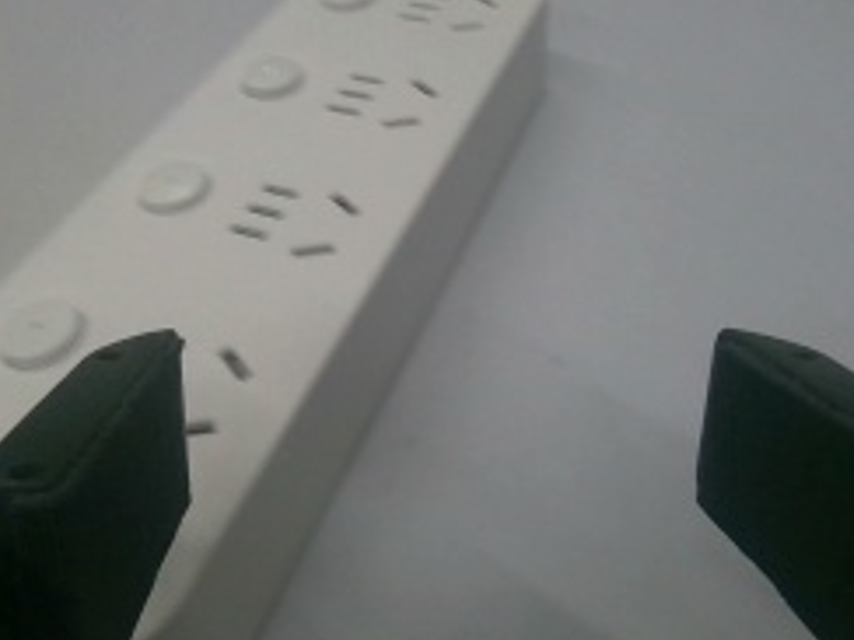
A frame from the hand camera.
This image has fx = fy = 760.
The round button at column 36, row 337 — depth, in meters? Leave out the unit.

0.130

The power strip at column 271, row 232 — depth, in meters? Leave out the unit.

0.145

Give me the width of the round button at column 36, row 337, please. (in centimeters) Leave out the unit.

1.4

